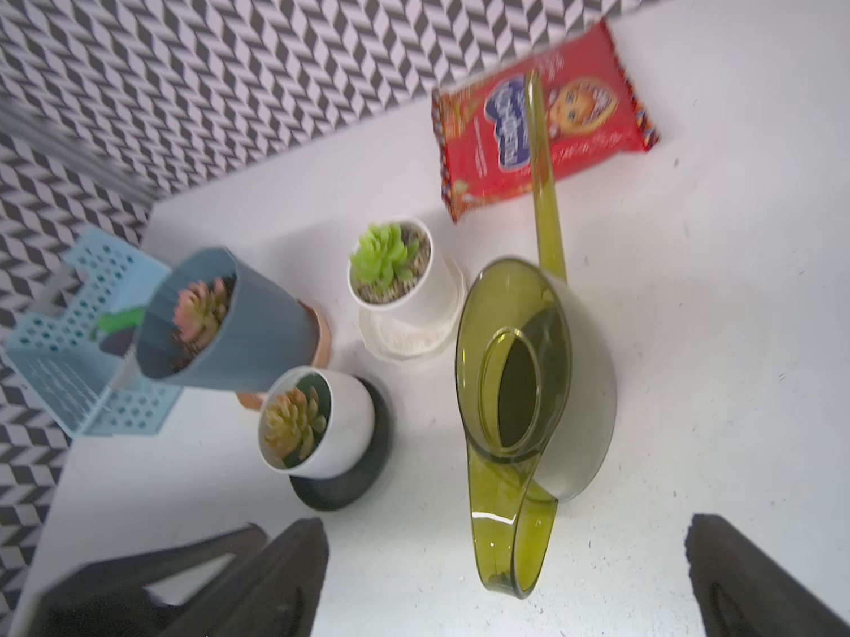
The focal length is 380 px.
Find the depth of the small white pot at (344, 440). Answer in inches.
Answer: 14.0
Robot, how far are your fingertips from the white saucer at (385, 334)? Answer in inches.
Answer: 13.0
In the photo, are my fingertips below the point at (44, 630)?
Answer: no
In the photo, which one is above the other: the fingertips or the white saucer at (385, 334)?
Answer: the white saucer at (385, 334)
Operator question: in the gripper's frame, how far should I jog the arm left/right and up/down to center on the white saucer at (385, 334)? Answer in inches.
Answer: left 3.9, down 4.6
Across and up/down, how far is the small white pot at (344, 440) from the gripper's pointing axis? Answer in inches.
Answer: left 4.9, down 6.8
